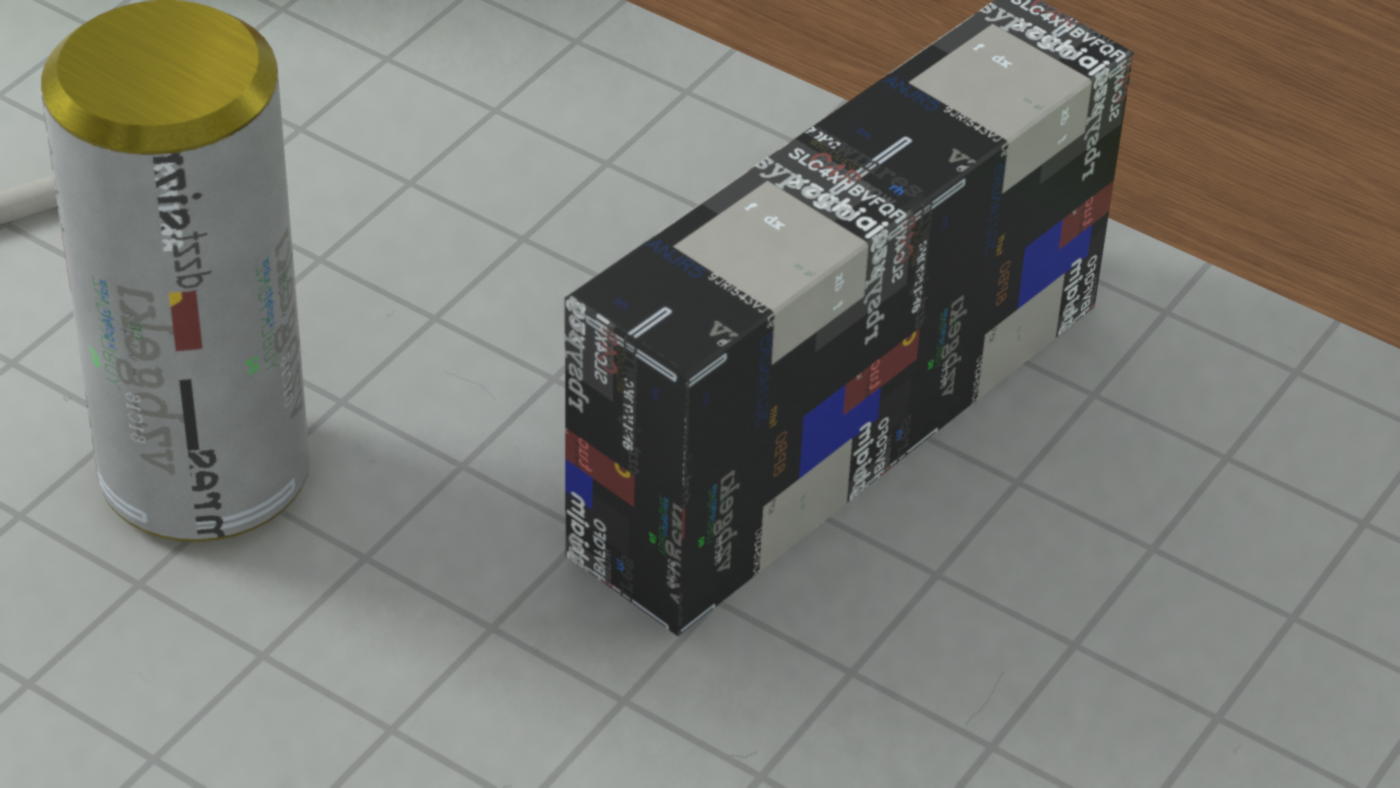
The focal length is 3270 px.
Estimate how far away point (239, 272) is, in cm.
75.3
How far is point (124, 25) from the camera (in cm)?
74.4
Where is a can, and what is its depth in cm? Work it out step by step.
Pixel: (180, 265)
Edges: (69, 279), (293, 261)
Size in pixels = √((293 − 69)² + (279 − 261)²) = 225 px
Actual size ≈ 5.2 cm
Depth = focal length × actual size / size in pixels = 3270 × 5.2 / 225 = 75.6 cm
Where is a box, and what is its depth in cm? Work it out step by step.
Pixel: (836, 306)
Edges: (565, 511), (1131, 63)
Size in pixels = √((1131 − 565)² + (511 − 63)²) = 722 px
Actual size ≈ 18.2 cm
Depth = focal length × actual size / size in pixels = 3270 × 18.2 / 722 = 82.4 cm
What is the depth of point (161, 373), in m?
0.767
